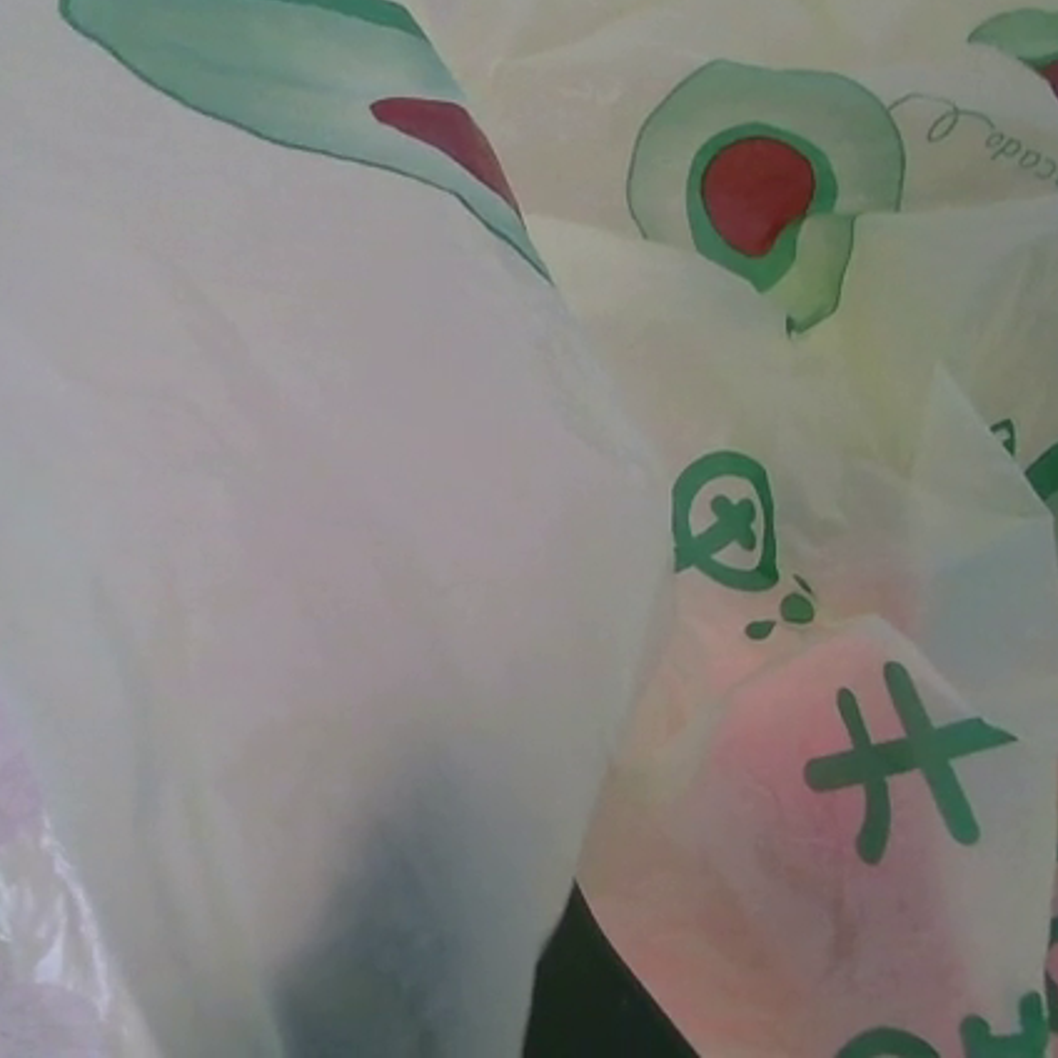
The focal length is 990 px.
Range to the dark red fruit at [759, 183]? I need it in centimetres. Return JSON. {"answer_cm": 23.0}
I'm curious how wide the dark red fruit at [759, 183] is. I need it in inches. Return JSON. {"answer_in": 1.0}
